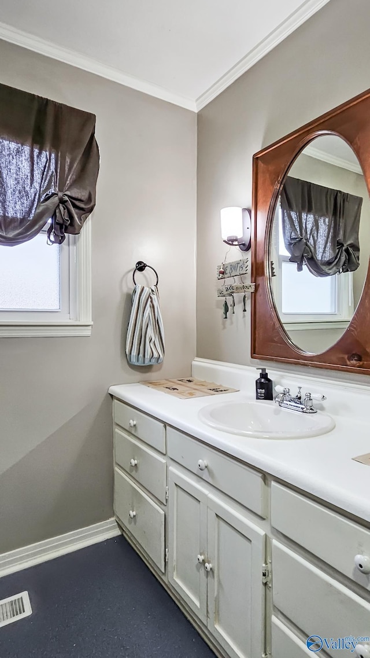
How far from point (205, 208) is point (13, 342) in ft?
4.35

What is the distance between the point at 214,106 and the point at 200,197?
0.51 meters

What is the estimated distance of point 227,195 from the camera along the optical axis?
2.08 m

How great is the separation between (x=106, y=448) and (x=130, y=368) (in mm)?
455

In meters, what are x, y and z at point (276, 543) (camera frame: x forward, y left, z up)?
(0.99, -0.24, -0.57)

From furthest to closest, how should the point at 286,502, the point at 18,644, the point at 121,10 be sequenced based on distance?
the point at 121,10 → the point at 18,644 → the point at 286,502

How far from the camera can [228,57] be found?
1.91 meters

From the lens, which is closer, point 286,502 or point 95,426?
point 286,502

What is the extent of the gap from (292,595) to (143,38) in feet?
7.46

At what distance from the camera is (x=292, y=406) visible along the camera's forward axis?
4.91 ft

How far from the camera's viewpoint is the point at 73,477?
196 centimetres

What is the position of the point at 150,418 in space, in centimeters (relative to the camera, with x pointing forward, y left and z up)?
(162, 15, -39)

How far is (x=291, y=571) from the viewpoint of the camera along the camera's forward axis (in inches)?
37.1

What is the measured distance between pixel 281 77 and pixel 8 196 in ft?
4.50

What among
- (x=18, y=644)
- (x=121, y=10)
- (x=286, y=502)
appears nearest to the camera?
(x=286, y=502)

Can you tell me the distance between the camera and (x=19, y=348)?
1.80m

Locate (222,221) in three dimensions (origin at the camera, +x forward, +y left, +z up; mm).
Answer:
(1943, -197, 560)

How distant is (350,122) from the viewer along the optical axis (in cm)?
140

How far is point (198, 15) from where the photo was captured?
1654 millimetres

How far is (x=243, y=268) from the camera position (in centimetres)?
192

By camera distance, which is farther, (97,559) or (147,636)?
(97,559)

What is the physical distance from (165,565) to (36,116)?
2.11 meters

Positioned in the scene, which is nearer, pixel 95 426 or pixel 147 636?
pixel 147 636
